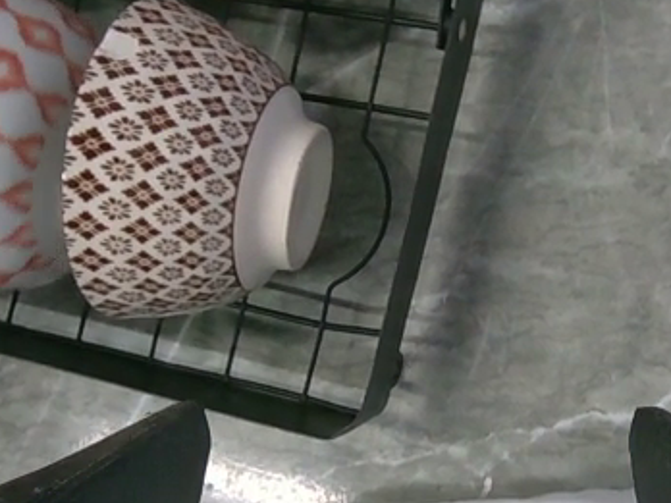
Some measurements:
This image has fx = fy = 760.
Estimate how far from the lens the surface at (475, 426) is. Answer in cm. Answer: 31.8 cm
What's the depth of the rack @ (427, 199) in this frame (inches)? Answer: 11.5 in
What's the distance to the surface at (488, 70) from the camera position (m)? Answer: 0.328 m
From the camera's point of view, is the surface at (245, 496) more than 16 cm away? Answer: yes
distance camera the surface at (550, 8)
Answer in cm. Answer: 32.2 cm
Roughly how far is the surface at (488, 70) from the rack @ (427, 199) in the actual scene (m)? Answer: 0.075 m
